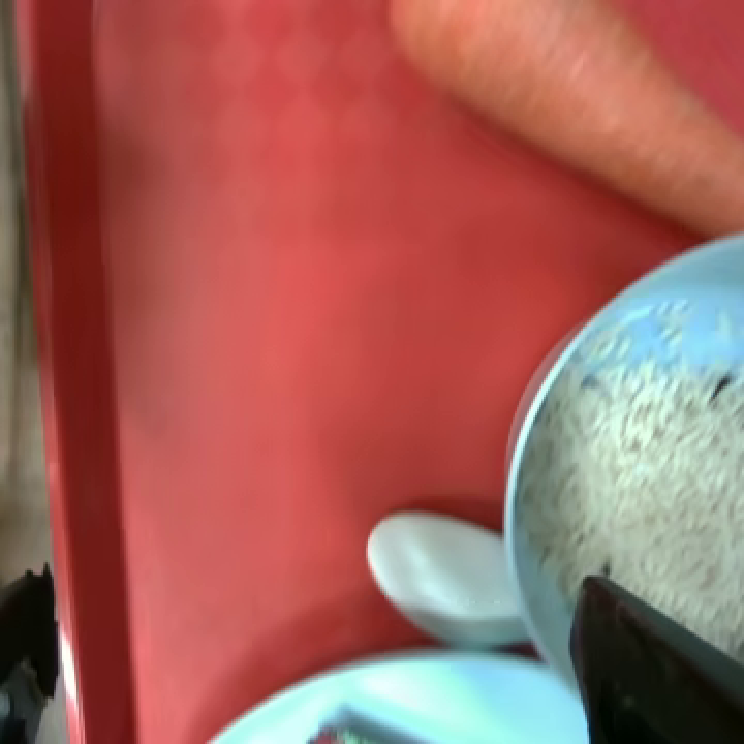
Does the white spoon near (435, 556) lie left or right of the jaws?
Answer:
right
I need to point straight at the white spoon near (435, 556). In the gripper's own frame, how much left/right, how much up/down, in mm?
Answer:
right 33 mm / down 55 mm
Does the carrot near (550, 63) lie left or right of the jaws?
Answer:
right
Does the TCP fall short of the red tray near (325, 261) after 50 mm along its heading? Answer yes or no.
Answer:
yes
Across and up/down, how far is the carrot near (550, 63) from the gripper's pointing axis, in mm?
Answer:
right 51 mm / up 69 mm
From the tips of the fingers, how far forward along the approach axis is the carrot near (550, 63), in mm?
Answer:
90 mm
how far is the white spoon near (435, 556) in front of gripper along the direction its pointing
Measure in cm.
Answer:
7.4 cm
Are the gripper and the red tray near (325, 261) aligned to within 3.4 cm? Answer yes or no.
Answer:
yes
